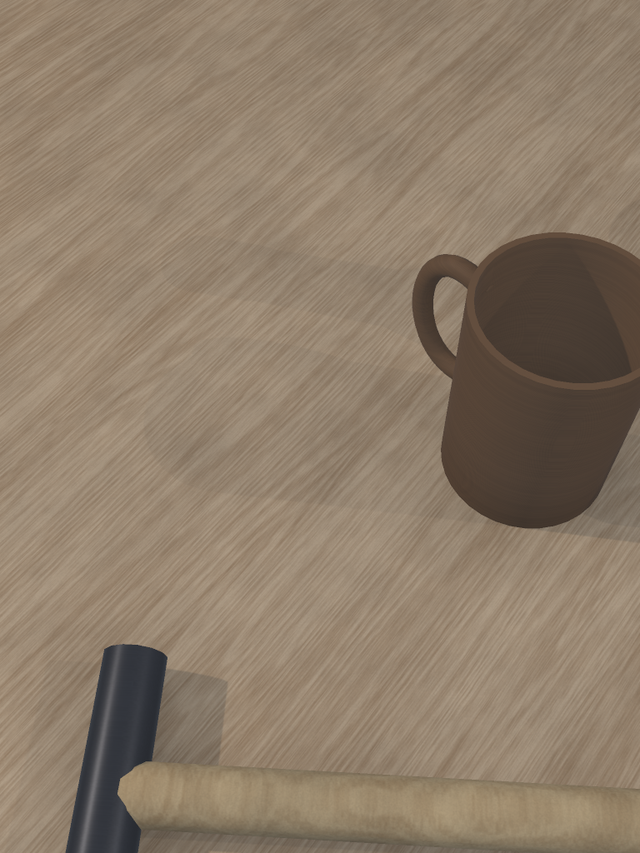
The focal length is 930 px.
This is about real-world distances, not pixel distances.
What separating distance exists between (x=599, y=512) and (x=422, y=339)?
0.385ft

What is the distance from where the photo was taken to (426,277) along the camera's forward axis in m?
0.416

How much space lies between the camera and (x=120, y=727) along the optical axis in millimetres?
362

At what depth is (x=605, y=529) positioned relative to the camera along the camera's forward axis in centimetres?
43.4

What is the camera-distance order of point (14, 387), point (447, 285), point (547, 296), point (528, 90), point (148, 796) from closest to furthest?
point (148, 796), point (547, 296), point (14, 387), point (447, 285), point (528, 90)

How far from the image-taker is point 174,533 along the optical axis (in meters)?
0.437

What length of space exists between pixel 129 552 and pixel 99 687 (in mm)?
73

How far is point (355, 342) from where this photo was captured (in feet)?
1.631

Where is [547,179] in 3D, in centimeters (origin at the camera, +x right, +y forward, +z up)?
(13.7, 56.3, 15.0)

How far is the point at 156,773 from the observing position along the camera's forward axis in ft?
1.162

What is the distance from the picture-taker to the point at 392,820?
344mm

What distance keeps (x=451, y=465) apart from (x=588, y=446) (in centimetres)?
7.8

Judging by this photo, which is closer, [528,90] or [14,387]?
[14,387]

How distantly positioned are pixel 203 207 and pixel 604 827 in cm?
39.1

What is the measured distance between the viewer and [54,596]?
42.1cm

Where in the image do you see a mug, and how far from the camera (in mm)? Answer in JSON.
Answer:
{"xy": [549, 330], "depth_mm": 433}

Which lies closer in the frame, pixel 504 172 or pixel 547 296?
pixel 547 296

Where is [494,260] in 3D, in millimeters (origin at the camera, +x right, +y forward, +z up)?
(71, 380, 68)
